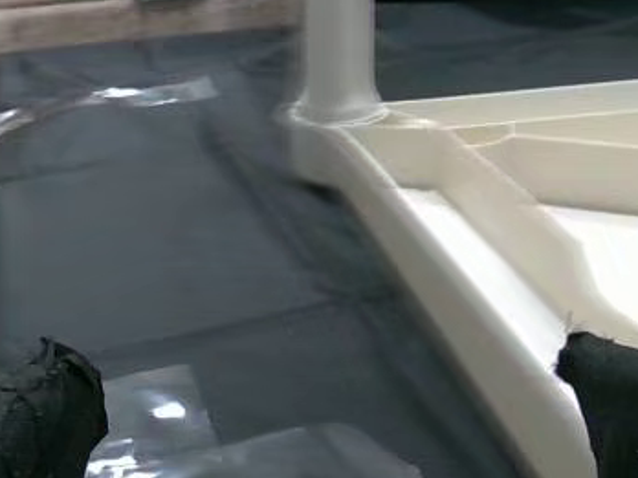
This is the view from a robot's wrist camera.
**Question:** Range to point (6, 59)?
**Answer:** Estimated at 74.3 cm.

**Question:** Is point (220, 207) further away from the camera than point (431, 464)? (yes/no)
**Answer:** yes

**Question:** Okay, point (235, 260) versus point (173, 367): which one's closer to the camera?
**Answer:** Point (173, 367) is closer to the camera.

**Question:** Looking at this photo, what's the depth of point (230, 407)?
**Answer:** The depth is 26.6 cm.

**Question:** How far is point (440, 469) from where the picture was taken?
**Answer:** Around 24.1 cm.

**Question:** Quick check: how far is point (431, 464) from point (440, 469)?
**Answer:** approx 0.3 cm

